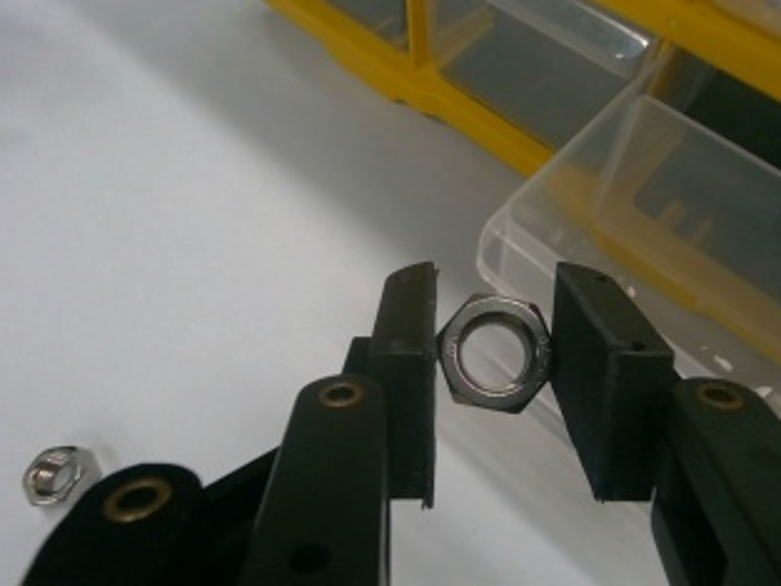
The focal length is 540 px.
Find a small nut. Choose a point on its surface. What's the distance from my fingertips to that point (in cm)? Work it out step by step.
Where the fingertips would meet: at (488, 317), depth ≈ 11.2 cm
Small nut: at (63, 472), depth ≈ 21.4 cm
Forward = object depth − fingertip depth = 21.4 − 11.2 = 10.2 cm
Right of the fingertips ≈ -16.0 cm
Down from the fingertips ≈ 6.8 cm
Straight-line distance = √(forward² + right² + down²) = √(10.2² + (-16.0)² + 6.8²) = 20.2 cm
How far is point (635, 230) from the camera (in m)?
0.224
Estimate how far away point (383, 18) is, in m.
0.279
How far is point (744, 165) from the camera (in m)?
0.164
